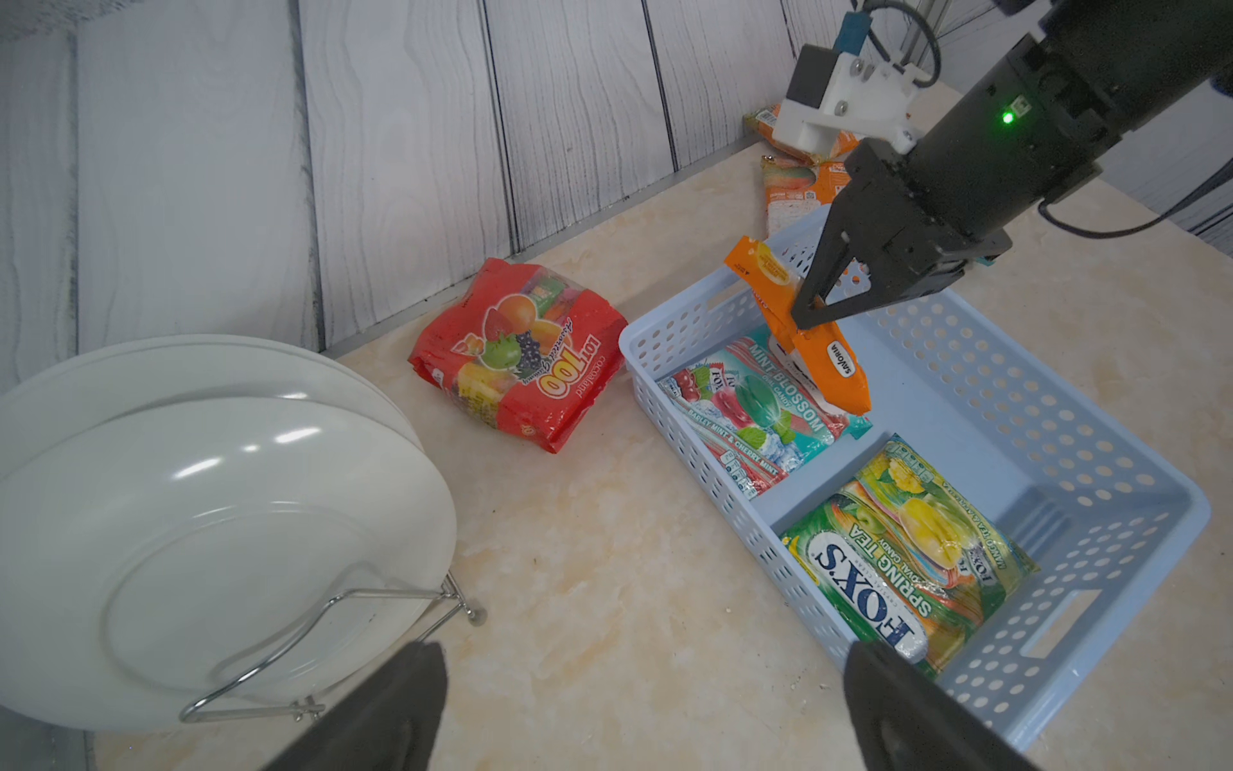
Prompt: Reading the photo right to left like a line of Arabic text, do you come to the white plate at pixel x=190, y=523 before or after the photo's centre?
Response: After

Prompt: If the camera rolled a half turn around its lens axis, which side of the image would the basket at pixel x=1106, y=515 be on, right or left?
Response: Left

